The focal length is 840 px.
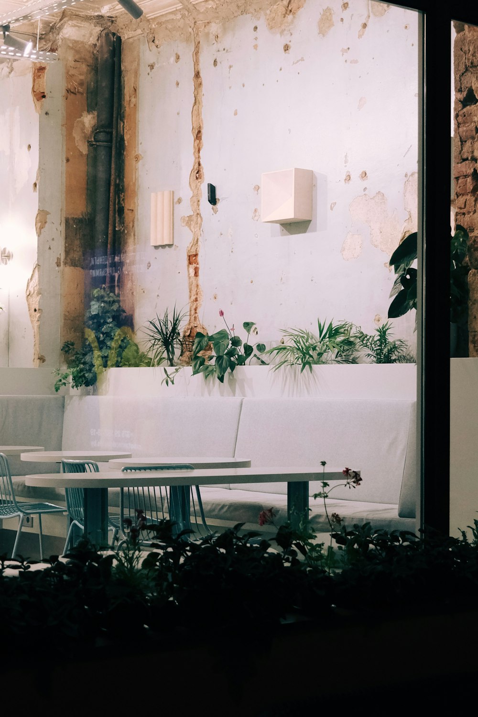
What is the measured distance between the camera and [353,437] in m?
2.96

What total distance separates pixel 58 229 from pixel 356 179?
131cm

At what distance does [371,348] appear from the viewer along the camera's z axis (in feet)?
10.3

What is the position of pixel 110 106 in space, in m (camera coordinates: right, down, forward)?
(-0.44, -0.86, 2.86)

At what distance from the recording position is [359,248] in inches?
134

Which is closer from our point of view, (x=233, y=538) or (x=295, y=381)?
(x=233, y=538)

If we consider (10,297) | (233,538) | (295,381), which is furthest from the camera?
(295,381)

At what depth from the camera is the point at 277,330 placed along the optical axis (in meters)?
3.38

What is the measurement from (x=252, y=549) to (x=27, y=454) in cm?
86

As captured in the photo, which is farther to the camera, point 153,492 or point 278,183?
point 278,183

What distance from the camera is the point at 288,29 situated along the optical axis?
129 inches

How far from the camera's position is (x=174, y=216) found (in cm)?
314

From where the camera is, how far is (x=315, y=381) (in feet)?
10.2

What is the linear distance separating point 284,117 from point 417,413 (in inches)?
50.9

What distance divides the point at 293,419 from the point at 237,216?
34.5 inches

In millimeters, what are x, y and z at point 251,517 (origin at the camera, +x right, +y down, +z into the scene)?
(41, 537, 2828)

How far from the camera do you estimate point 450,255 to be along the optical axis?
304 cm

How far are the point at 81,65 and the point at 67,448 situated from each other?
1.26 metres

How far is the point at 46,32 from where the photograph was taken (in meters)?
2.66

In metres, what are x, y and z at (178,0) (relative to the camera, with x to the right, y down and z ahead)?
(-0.22, -1.33, 3.10)

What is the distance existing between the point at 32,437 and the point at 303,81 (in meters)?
1.80

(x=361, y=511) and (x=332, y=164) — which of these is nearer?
(x=361, y=511)

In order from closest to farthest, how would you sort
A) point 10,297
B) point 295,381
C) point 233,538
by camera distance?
point 233,538 → point 10,297 → point 295,381
